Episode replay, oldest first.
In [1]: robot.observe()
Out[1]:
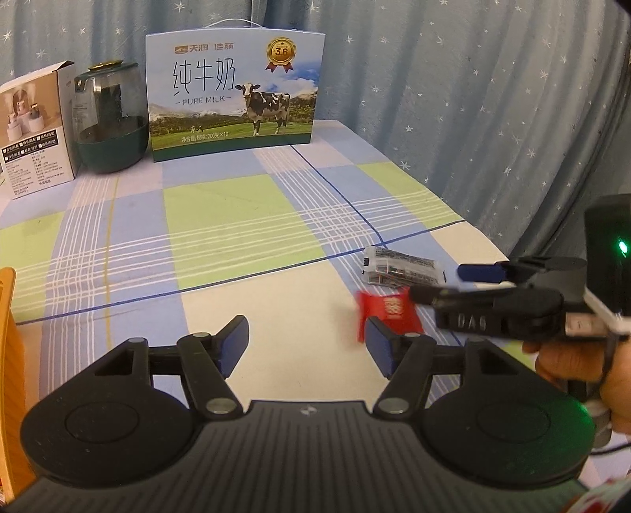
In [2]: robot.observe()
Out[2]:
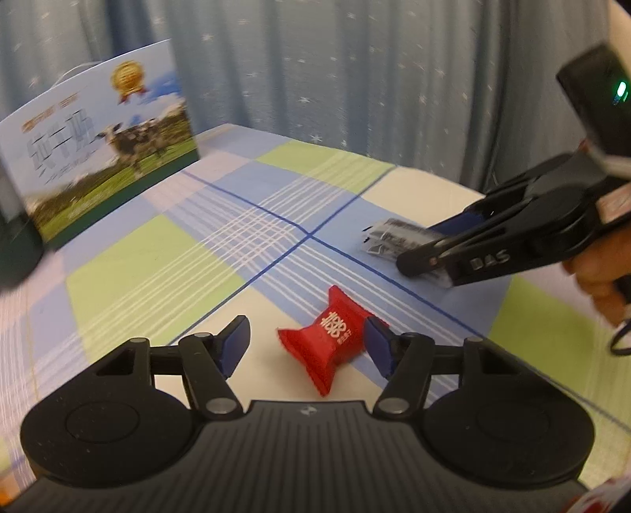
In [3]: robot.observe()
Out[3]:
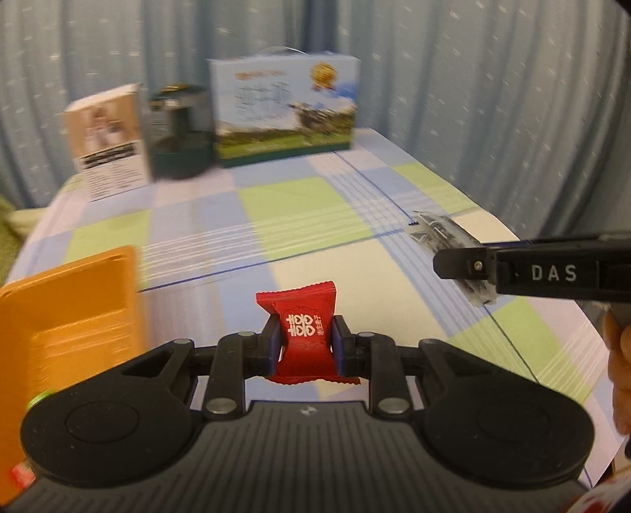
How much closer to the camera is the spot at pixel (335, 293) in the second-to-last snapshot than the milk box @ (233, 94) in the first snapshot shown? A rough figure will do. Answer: 8 inches
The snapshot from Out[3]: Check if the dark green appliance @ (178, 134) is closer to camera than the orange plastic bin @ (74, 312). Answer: No
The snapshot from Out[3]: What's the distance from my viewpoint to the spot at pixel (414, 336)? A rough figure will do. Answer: Approximately 11 inches
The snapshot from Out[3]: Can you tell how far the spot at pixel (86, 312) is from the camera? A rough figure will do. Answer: Approximately 10 inches
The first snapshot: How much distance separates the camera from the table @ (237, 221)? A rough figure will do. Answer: Approximately 13 inches
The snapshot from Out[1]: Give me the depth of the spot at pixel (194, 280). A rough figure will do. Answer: Approximately 10 inches
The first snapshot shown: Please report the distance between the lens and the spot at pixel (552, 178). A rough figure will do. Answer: Approximately 29 inches
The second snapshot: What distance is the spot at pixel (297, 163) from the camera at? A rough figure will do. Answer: Approximately 15 inches
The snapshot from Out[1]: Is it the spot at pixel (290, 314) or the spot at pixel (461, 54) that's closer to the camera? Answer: The spot at pixel (290, 314)
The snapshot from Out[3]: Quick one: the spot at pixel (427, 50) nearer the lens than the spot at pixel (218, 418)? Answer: No
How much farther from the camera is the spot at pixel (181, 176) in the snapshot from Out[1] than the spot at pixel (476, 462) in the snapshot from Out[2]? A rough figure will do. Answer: 13 inches
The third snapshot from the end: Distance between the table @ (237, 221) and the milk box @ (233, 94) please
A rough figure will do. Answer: Approximately 9 inches
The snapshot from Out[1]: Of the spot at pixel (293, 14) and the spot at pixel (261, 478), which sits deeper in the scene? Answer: The spot at pixel (293, 14)
